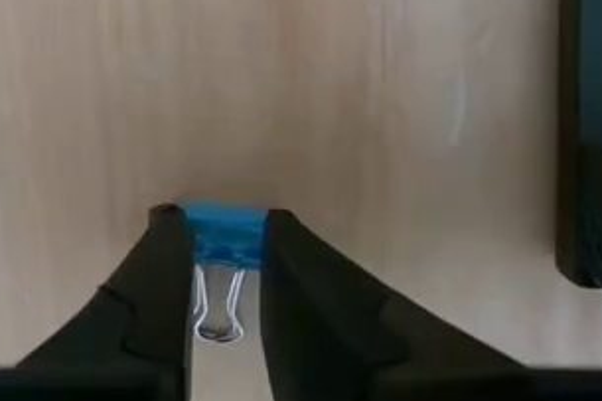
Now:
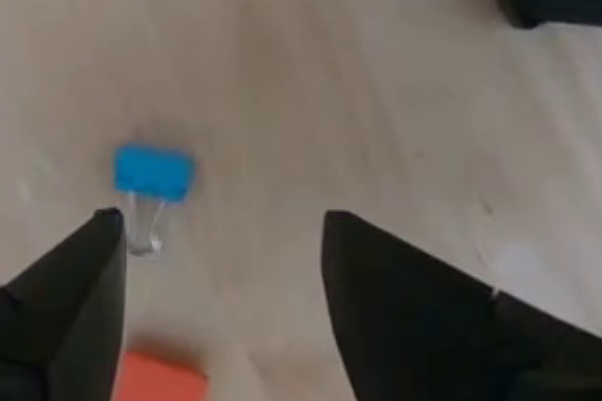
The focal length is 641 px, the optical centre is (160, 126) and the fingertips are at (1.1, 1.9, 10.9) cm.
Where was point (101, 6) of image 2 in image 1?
[128, 40]
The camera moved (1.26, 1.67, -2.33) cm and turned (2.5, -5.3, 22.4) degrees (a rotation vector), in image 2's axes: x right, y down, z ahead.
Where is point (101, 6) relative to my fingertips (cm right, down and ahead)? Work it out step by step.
Match in image 1: (128, 40)
Lens distortion: small
Corrected for the turn = (128, 40) rotated by (-2.5, 5.3, -22.4) degrees = (161, 75)
Parallax in y = 75 - 6 = 69 px
Pixels from centre = 75 - 126 = -51 px
Depth = (focal length * move down - pixels from centre * move ahead) / parallax = (641 * 1.67 - (-51) * (-2.33)) / 69 = (1070.47 - 118.83) / 69 = 951.64 / 69 = 13.8 cm
Right of the camera = (x - centre x) * depth / focal length = (101 - 160) * 13.8 / 641 = -1.3 cm
Down from the camera = (y - centre y) * depth / focal length = (6 - 126) * 13.8 / 641 = -2.6 cm
Offset = (right, down, depth) - fingertips = (-1.3, -2.6, 13.8) - (1.1, 1.9, 10.9) = (-2.4, -4.5, 2.9) cm
If I closed now, would that point be between the fingertips? no
